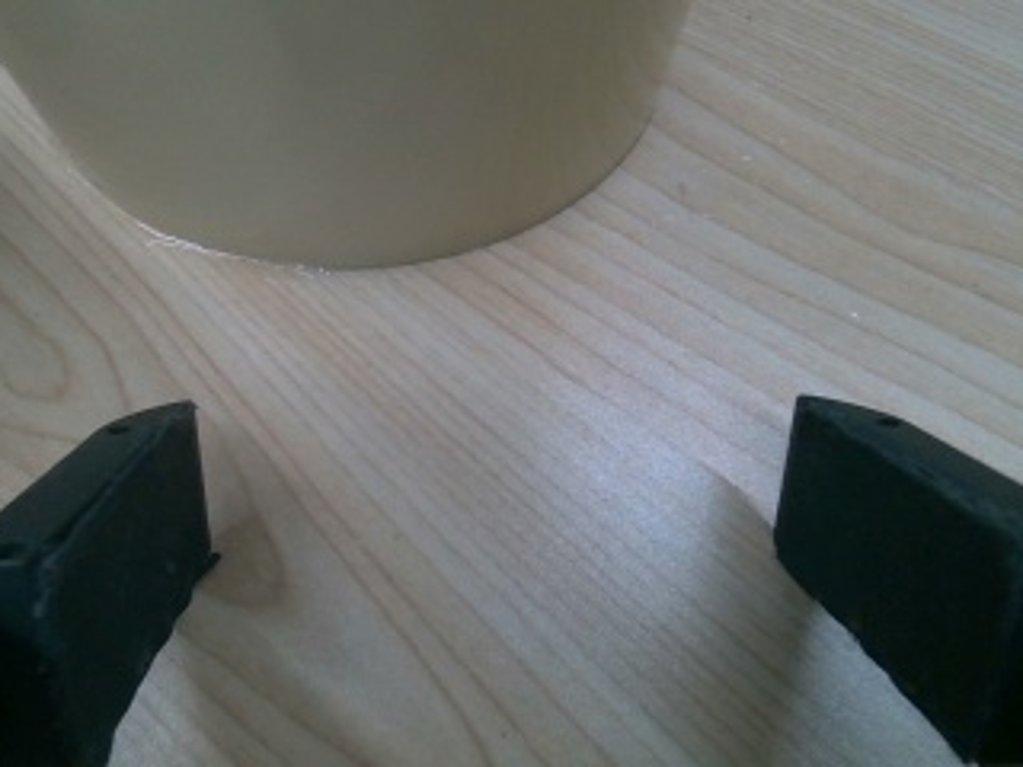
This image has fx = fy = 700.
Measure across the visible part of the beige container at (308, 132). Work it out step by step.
Actual size: about 10.3 cm
Edges: (59, 134), (637, 134)
Apparent size = 637 - 59 = 578 px
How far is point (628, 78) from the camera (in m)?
0.11
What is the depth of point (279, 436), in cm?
10.8
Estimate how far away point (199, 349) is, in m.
0.12
